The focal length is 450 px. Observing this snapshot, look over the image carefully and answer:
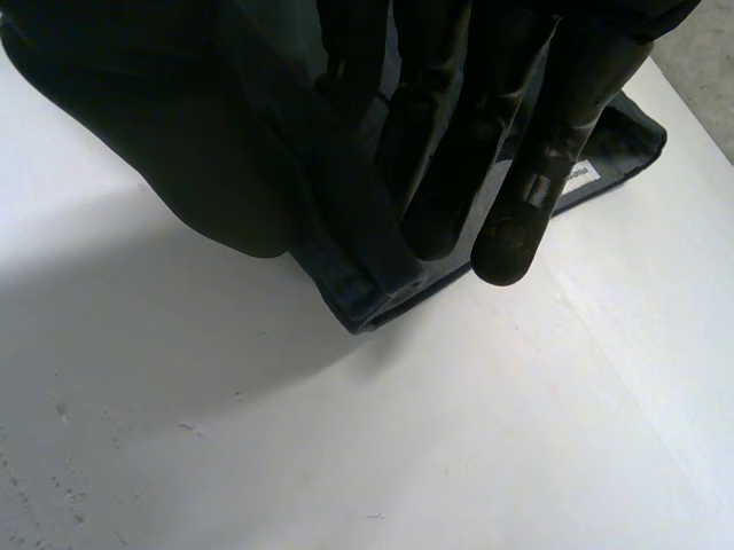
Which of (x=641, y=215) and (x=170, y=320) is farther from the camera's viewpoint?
(x=641, y=215)

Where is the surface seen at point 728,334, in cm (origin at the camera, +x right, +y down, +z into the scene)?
(30.0, 5.2, 36.7)

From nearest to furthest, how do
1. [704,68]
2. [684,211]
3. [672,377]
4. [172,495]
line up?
[172,495], [672,377], [684,211], [704,68]

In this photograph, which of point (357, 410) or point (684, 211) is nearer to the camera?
point (357, 410)

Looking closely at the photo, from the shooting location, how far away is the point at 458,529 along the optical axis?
0.663 feet

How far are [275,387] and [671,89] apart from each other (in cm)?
69.2

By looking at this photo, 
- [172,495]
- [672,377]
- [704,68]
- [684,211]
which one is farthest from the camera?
[704,68]

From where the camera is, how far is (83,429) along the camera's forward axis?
16.4 centimetres

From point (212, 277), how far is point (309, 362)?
2.25 inches

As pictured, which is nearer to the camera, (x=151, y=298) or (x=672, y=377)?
(x=151, y=298)

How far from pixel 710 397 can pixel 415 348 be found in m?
0.244

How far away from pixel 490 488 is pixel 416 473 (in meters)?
0.041

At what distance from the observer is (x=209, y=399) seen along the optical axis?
0.183m

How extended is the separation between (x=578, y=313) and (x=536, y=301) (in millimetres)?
34

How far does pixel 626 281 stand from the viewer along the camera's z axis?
32.3 centimetres

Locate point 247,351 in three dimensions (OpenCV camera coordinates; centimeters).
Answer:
(-5.0, 3.5, 19.5)

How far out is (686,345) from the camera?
12.93 inches

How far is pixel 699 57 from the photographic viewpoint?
1.942ft

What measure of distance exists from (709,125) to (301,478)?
709 mm

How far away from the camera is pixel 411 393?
0.216 meters

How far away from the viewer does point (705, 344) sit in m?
0.342

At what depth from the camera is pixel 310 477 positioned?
7.36 inches

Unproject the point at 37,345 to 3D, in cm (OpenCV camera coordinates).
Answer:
(-12.2, 2.8, 16.7)
